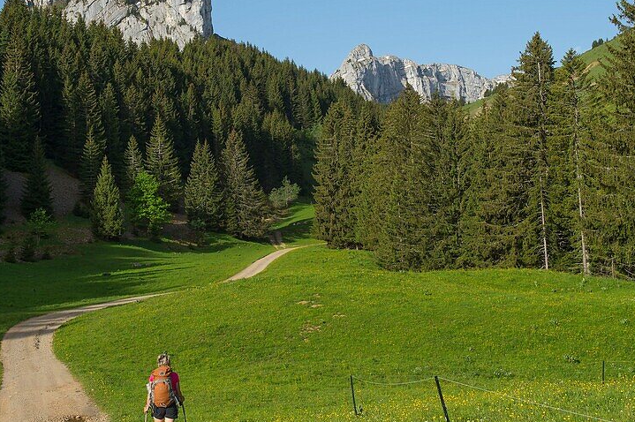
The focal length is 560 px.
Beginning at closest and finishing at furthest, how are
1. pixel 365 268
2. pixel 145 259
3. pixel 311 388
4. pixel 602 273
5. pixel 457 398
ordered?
pixel 457 398, pixel 311 388, pixel 602 273, pixel 365 268, pixel 145 259

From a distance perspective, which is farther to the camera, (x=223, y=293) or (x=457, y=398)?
(x=223, y=293)

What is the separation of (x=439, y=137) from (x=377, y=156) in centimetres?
1571

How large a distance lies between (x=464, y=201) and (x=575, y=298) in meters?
20.6

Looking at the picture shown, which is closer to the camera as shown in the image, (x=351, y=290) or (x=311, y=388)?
(x=311, y=388)

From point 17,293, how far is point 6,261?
15.1 metres

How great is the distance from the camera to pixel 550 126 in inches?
1763

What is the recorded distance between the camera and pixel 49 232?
73988mm

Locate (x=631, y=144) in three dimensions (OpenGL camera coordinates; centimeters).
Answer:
(2038, 446, -3927)

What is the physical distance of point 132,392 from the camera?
22.3m

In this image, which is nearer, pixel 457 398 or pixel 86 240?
pixel 457 398

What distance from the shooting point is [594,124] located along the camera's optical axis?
41555 millimetres

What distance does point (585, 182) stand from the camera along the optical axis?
42.7 meters

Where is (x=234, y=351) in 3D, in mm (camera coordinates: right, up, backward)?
(-4041, -6742, -27310)

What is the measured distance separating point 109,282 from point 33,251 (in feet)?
49.1

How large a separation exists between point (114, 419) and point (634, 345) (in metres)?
21.5

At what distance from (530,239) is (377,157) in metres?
28.2

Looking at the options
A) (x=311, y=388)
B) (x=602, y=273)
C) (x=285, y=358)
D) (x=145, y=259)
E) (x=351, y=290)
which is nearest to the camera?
(x=311, y=388)

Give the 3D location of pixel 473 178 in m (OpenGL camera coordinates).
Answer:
(13.75, 2.95, -52.03)

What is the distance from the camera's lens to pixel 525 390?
1860cm

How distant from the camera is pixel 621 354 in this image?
25.3 metres

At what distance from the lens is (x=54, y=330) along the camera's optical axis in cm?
3421

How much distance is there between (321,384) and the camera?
22.7 m
